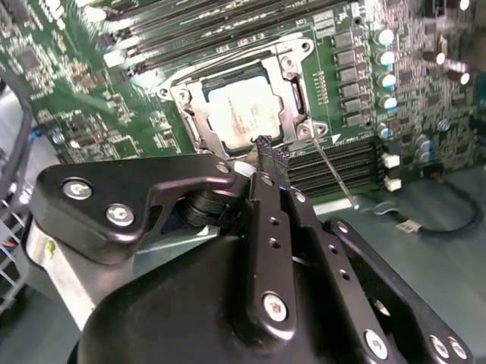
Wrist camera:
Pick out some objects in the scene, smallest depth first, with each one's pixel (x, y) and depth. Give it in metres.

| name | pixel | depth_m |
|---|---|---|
| black cable | [11, 167] | 0.178 |
| green motherboard | [106, 80] | 0.194 |

